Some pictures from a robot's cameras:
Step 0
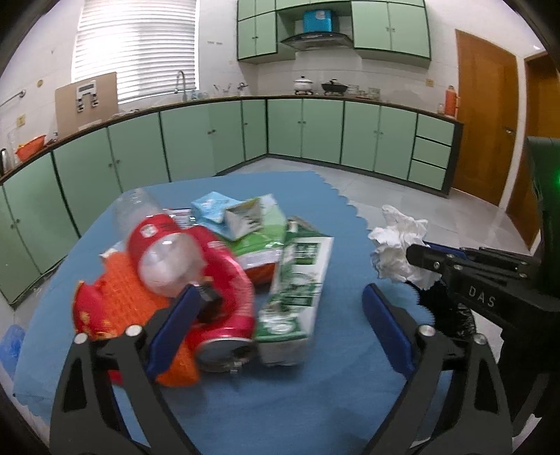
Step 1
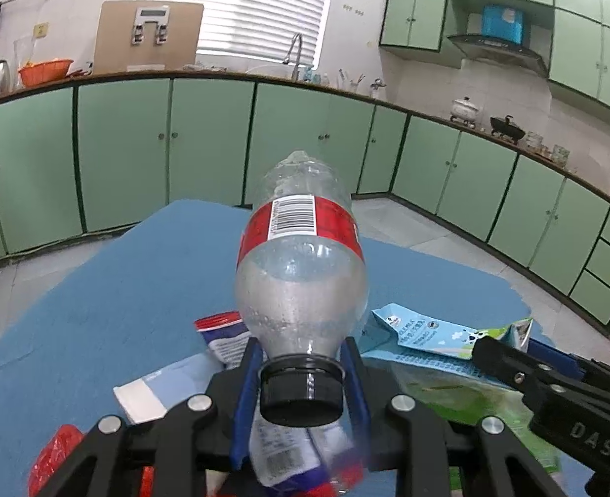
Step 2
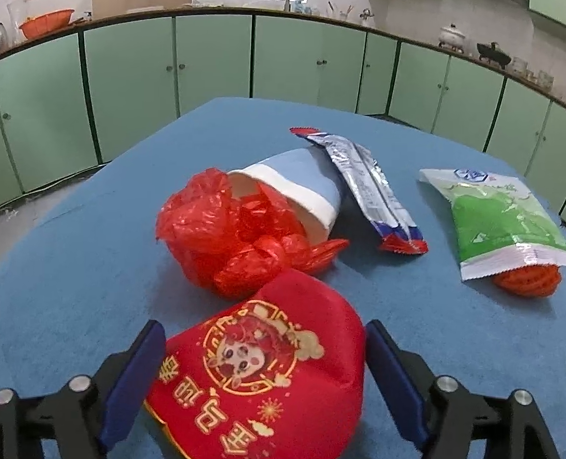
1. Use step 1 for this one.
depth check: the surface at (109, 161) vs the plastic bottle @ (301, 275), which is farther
surface at (109, 161)
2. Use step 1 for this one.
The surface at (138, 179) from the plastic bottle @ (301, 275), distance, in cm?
140.5
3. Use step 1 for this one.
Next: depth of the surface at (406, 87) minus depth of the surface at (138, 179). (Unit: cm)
141.8
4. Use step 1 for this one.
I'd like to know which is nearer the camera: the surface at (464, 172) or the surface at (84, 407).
surface at (84, 407)
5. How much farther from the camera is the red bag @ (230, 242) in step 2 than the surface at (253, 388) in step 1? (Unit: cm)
5.4
